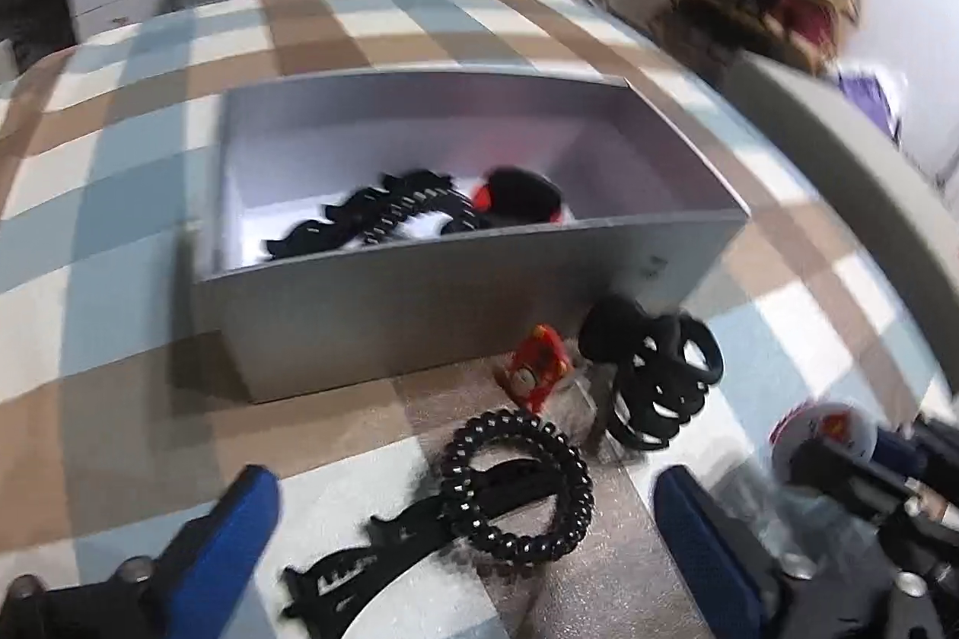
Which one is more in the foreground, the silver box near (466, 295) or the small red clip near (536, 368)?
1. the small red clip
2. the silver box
2
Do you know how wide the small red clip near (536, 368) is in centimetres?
1.9 centimetres
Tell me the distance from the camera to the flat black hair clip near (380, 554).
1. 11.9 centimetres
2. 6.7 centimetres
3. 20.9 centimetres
1
